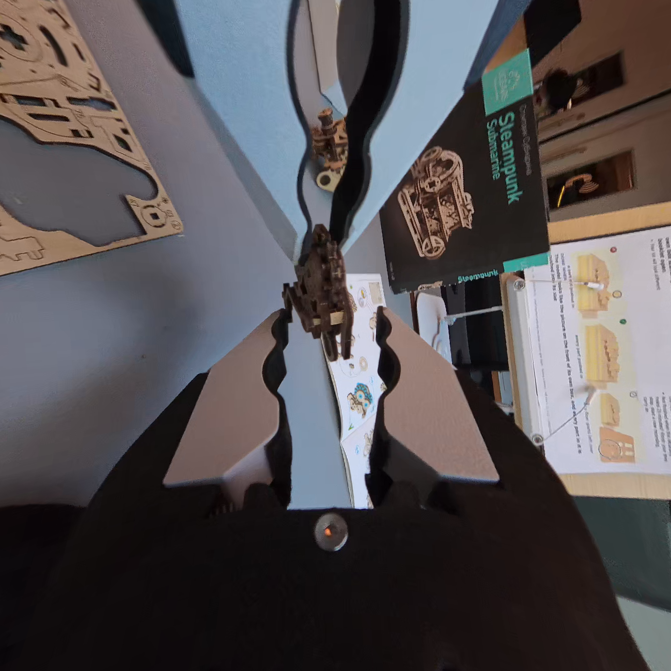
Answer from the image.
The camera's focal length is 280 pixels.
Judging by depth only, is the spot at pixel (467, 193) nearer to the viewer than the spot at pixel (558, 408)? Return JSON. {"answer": true}
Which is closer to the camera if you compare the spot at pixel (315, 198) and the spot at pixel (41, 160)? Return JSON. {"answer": "spot at pixel (41, 160)"}
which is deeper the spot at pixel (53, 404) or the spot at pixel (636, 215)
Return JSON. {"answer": "spot at pixel (636, 215)"}
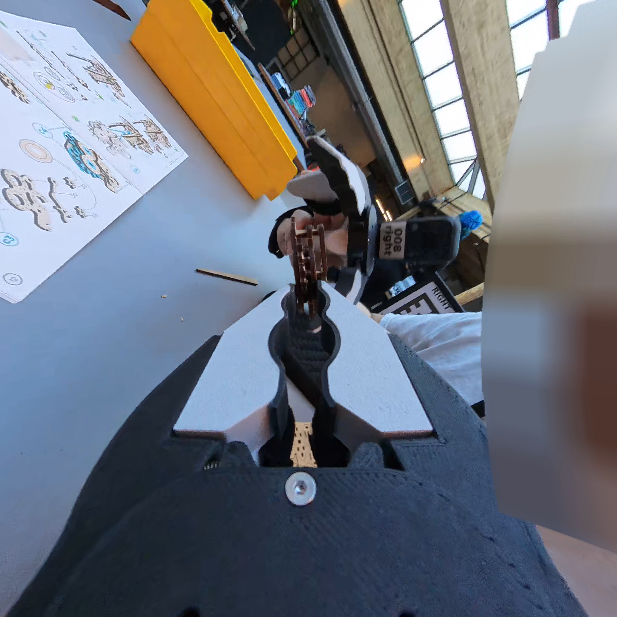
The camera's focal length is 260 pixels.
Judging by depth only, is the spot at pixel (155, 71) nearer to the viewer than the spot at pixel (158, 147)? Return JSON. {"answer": false}
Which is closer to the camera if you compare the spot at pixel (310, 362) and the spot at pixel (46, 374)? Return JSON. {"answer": "spot at pixel (46, 374)"}
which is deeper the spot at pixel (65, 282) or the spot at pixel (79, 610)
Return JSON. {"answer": "spot at pixel (65, 282)"}
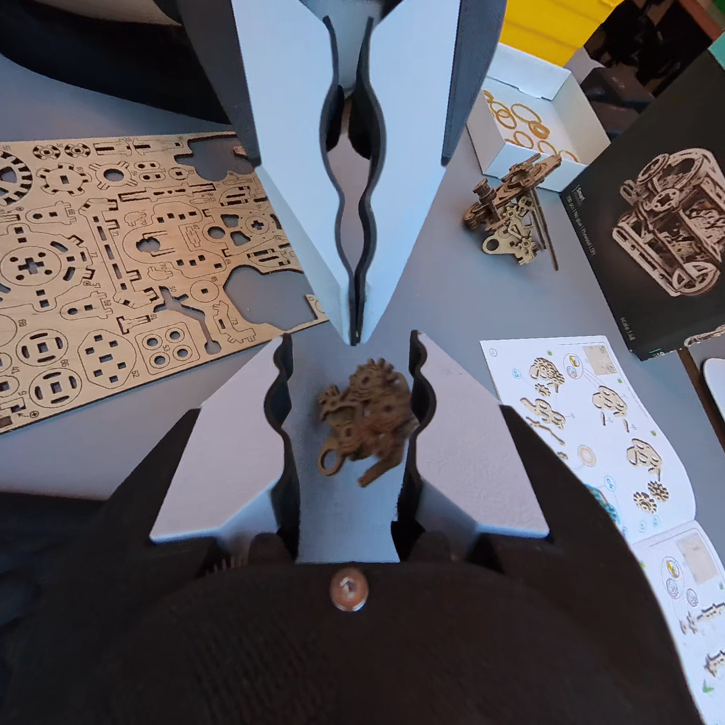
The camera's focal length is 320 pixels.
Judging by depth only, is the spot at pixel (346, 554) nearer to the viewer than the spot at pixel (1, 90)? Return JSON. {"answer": true}
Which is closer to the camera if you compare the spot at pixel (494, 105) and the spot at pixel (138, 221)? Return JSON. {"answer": "spot at pixel (138, 221)"}
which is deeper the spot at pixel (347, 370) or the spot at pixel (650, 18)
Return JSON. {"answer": "spot at pixel (650, 18)"}
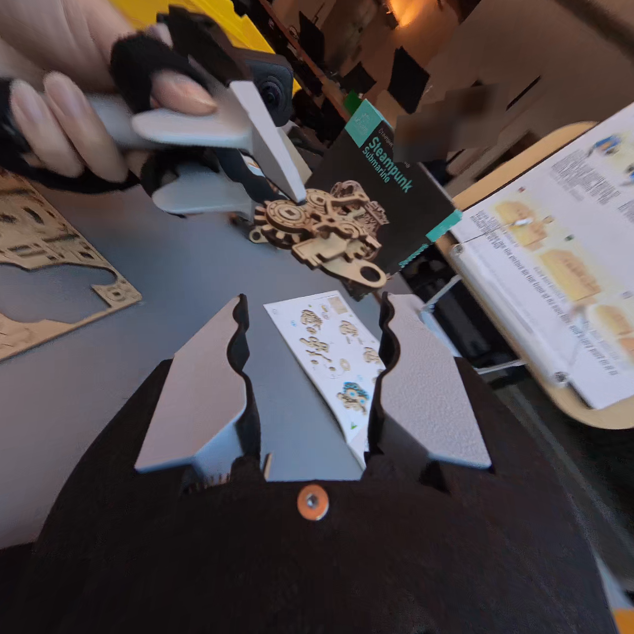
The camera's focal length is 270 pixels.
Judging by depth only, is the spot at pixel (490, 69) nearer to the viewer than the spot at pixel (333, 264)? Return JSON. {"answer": false}
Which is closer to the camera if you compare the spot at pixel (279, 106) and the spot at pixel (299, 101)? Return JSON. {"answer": "spot at pixel (279, 106)"}
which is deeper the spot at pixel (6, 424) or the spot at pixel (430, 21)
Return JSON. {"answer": "spot at pixel (430, 21)"}
